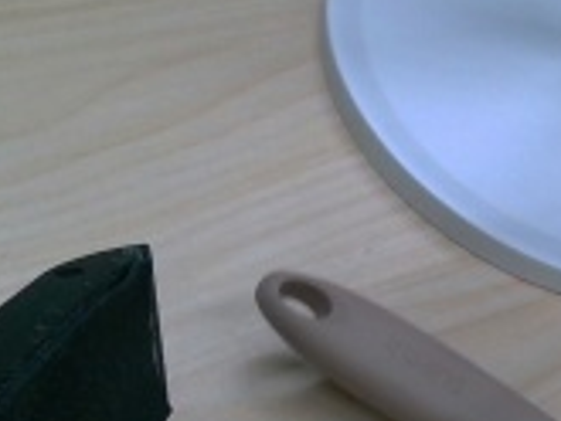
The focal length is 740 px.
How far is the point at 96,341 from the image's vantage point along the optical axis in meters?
0.086

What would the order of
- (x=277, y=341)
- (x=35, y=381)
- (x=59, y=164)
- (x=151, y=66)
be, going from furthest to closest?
(x=151, y=66) → (x=59, y=164) → (x=277, y=341) → (x=35, y=381)

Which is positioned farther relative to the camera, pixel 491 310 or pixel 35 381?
pixel 491 310

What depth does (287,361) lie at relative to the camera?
0.672ft

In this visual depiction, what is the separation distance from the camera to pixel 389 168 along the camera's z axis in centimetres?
24.0

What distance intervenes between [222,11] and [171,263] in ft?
0.345

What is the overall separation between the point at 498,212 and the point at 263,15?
11.4 cm

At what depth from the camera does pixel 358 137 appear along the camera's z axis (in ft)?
0.817

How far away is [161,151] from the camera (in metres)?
0.242

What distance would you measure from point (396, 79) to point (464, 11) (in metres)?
0.049

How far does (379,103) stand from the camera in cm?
24.9

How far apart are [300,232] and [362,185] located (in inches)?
1.10

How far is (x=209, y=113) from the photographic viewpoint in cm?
25.2

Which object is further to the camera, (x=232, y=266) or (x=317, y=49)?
(x=317, y=49)

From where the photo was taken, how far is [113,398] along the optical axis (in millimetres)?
89

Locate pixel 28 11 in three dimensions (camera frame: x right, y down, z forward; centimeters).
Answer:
(-8.0, -6.4, 26.8)

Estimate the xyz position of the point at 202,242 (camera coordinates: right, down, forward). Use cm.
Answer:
(-2.2, 1.0, 22.4)

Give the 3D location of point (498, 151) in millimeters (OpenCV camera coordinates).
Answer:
(73, -20, 243)

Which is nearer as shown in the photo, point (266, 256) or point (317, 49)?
point (266, 256)

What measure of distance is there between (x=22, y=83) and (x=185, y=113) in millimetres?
49

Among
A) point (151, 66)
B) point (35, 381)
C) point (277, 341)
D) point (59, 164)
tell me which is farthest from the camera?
point (151, 66)

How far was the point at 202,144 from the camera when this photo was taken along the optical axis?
0.803ft

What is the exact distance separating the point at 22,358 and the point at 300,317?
122mm
